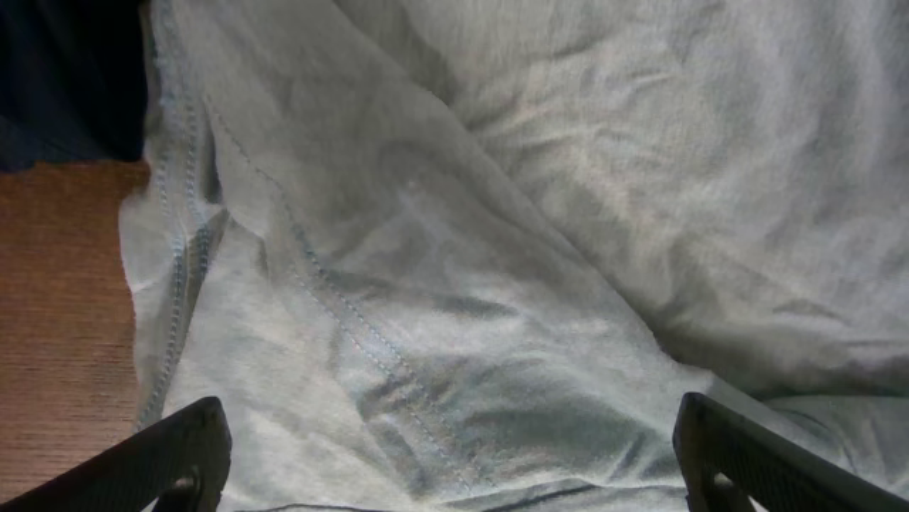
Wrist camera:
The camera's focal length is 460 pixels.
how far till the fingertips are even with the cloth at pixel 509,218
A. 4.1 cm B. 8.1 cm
A
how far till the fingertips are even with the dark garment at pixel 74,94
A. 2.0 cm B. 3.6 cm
B
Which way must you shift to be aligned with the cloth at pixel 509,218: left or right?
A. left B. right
B
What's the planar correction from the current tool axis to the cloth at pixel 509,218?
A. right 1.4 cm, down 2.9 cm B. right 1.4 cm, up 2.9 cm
B
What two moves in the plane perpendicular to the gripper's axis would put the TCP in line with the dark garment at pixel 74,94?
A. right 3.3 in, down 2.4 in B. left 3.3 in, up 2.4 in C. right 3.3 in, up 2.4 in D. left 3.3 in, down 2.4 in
B
